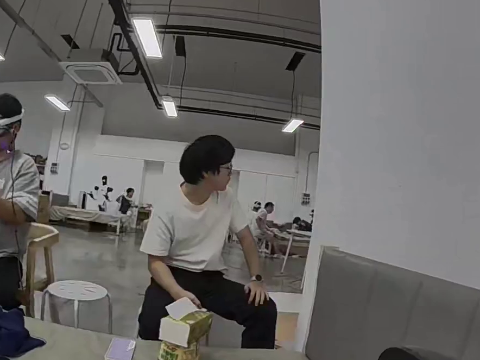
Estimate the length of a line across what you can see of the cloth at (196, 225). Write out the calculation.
Physical size ≈ 37.1 cm
Edges: (154, 209), (226, 237)
Size in the image = sqrt((226 - 154)^2 + (237 - 209)^2) = 77 px
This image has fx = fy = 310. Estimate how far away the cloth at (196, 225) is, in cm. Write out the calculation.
Depth = focal length * physical size / size in the image = 310 * 37.1 / 77 = 149.4 cm
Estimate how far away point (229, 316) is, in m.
1.398
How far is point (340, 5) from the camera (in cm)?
119.8
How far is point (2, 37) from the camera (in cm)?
696.6
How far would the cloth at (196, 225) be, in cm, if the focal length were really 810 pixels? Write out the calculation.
Depth = focal length * physical size / size in the image = 810 * 37.1 / 77 = 390.3 cm
